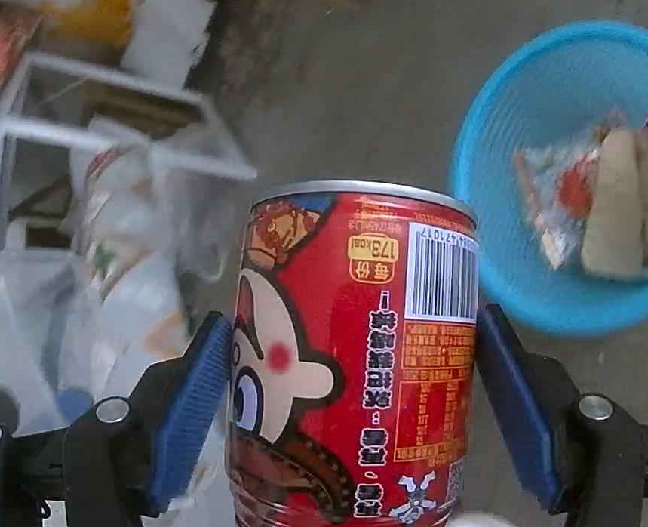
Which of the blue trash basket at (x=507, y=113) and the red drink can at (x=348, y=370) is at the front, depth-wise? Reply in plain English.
The nearer one is the red drink can.
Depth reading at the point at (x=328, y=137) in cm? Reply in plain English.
I'd say 95.6 cm.
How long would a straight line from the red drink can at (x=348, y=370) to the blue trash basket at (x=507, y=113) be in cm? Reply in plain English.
38.4 cm or so.
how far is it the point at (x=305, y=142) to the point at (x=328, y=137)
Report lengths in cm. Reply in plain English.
Somewhere around 9.1 cm.
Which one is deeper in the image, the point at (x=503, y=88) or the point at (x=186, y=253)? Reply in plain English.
I think the point at (x=186, y=253).
